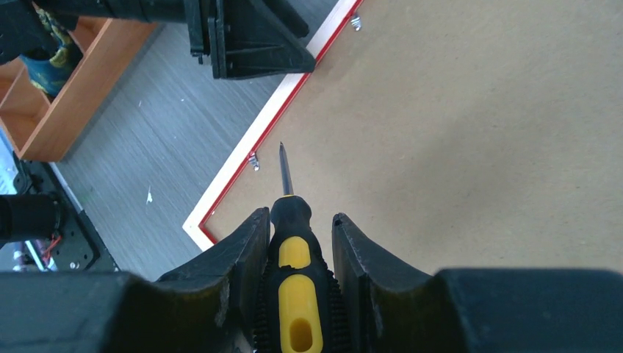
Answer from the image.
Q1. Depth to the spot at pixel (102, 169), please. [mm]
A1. It's about 426 mm away.

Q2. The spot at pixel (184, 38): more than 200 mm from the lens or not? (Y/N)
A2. Y.

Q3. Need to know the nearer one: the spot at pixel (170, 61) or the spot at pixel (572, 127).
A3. The nearer one is the spot at pixel (572, 127).

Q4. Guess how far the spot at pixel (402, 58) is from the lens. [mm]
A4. 279 mm, roughly.

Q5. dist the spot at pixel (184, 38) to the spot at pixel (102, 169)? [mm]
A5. Roughly 207 mm.

